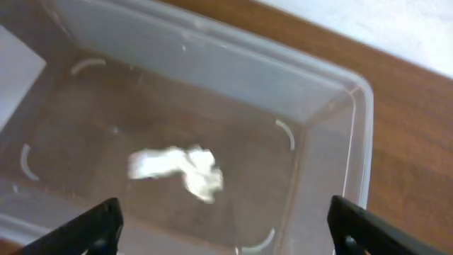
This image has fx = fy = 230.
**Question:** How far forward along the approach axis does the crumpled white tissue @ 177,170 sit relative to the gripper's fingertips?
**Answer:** 13.0 centimetres

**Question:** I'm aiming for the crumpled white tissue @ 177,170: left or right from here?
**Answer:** Left

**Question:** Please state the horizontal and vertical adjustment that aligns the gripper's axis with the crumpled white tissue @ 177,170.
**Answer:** Left: 5.3 centimetres, down: 7.7 centimetres

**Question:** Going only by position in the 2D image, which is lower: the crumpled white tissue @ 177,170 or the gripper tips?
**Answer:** The gripper tips

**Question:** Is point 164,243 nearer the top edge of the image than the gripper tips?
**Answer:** No

